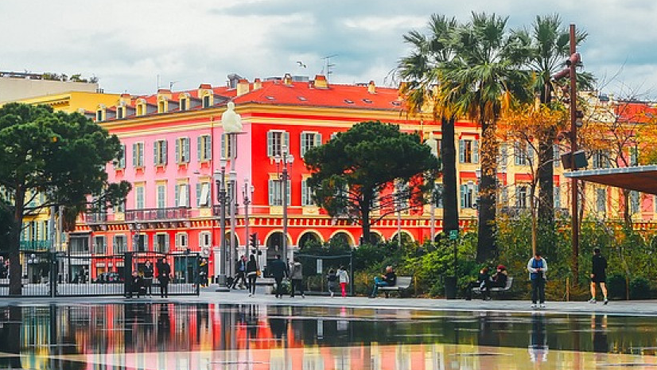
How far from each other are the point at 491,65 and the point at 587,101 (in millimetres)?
16868

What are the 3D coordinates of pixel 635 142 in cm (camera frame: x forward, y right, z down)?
(6532, 1378, -189)

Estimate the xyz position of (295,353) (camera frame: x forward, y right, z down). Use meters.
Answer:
(23.03, -0.51, 2.65)

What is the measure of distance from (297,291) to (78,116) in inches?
574

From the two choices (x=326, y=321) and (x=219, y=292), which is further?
(x=219, y=292)

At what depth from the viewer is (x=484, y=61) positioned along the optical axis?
2051 inches

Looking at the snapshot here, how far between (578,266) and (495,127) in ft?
41.0

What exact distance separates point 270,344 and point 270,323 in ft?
29.9

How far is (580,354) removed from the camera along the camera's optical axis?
21851 millimetres

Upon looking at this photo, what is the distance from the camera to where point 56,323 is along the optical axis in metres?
35.0

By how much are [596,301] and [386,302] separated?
7025 mm

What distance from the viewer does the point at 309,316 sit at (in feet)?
128

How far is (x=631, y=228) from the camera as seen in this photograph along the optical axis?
48.3m

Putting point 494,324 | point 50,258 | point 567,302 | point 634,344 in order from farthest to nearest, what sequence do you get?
1. point 50,258
2. point 567,302
3. point 494,324
4. point 634,344

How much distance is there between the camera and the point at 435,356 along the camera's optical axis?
71.1 feet

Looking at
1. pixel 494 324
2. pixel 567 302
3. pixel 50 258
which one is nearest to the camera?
pixel 494 324

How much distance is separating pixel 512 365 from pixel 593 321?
14811mm

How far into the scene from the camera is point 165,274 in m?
57.7

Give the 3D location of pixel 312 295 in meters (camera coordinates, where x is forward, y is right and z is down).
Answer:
(57.33, -0.60, 4.32)

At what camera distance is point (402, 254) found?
56.6 metres

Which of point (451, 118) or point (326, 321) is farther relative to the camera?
point (451, 118)

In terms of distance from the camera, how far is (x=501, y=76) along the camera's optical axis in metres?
50.8
